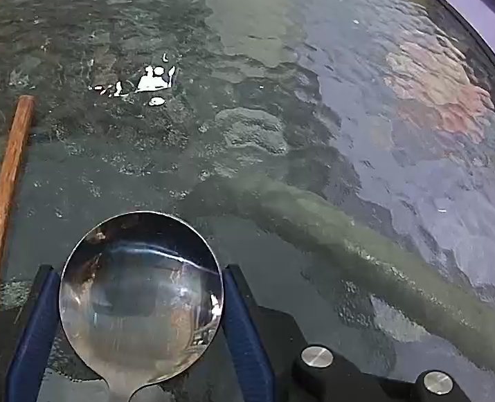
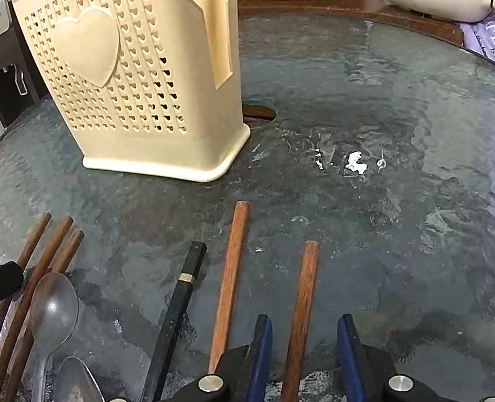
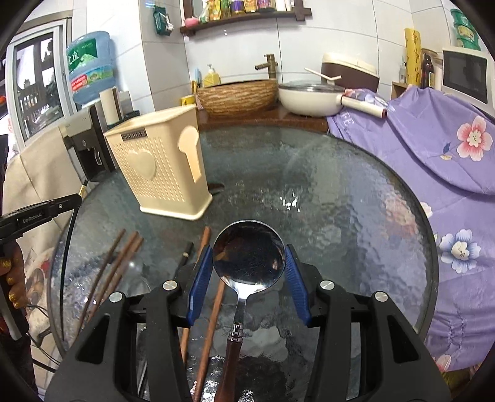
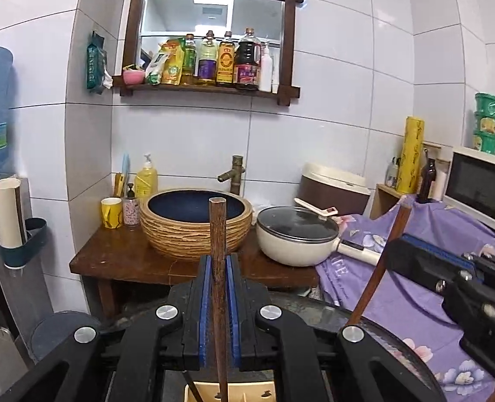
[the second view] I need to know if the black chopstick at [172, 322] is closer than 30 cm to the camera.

yes

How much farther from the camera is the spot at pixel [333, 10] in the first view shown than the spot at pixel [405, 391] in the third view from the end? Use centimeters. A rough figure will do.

22

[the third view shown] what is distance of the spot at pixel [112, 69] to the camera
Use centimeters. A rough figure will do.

64

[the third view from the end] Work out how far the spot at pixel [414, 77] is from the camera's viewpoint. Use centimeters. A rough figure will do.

29

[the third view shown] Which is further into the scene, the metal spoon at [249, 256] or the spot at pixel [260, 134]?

spot at pixel [260, 134]

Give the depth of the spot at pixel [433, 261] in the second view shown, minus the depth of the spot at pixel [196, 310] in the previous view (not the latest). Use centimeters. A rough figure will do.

7

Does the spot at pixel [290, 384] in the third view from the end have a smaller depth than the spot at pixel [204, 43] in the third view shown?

yes

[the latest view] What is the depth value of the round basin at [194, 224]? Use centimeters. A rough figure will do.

74

